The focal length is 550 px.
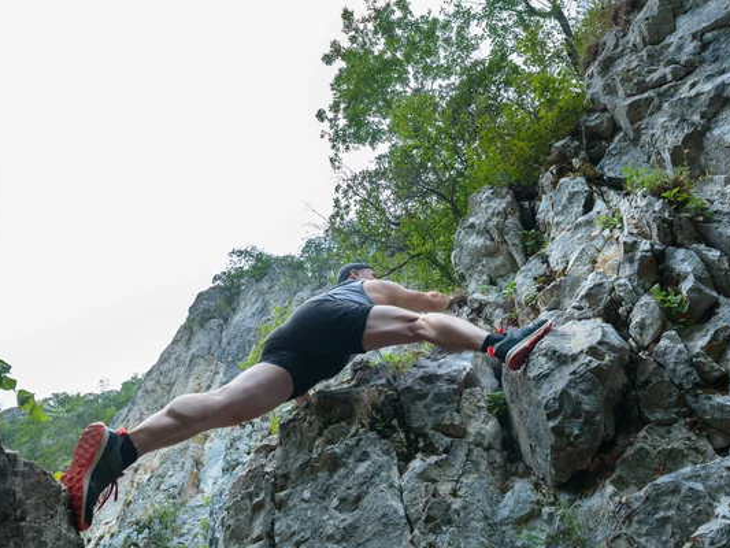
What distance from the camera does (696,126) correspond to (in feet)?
21.3

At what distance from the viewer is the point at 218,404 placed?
4.51 m

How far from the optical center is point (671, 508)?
11.3ft

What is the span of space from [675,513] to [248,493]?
361cm

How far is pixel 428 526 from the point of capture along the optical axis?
13.9 feet

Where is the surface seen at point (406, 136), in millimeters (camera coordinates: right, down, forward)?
(919, -3065, 12128)

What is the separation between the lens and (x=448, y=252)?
11.6 meters

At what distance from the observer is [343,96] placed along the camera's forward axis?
52.2 ft

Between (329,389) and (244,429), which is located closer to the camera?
(329,389)

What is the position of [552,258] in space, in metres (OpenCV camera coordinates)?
(2.28, -0.19, 6.56)

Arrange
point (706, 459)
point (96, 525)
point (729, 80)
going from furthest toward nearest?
point (96, 525) > point (729, 80) > point (706, 459)

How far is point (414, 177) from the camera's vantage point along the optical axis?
12459 mm

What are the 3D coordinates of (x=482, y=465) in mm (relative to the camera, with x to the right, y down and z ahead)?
(1021, 1654, 4697)

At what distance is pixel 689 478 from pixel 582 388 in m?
0.91

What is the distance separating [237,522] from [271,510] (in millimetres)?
361

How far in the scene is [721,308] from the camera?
454 centimetres

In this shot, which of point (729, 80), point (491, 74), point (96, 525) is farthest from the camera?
point (96, 525)

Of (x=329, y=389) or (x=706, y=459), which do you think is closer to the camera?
(x=706, y=459)

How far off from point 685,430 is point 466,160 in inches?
333

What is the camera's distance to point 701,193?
575 cm

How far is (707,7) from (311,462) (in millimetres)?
8121

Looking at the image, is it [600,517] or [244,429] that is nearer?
[600,517]

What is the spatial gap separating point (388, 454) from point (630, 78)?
6.68m
